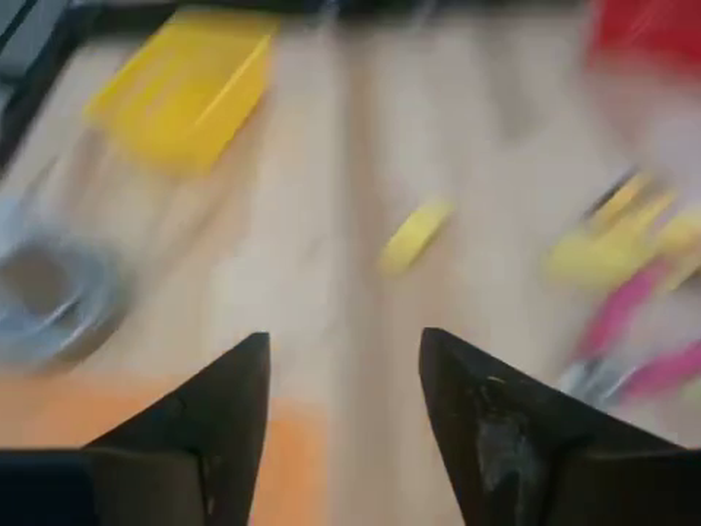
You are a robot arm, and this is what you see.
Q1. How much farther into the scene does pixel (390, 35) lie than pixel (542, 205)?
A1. 15.0cm.

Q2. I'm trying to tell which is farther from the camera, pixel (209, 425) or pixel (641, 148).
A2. Pixel (641, 148).

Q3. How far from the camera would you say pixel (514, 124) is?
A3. 43.0cm.

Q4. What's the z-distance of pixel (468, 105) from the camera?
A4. 44.7cm.

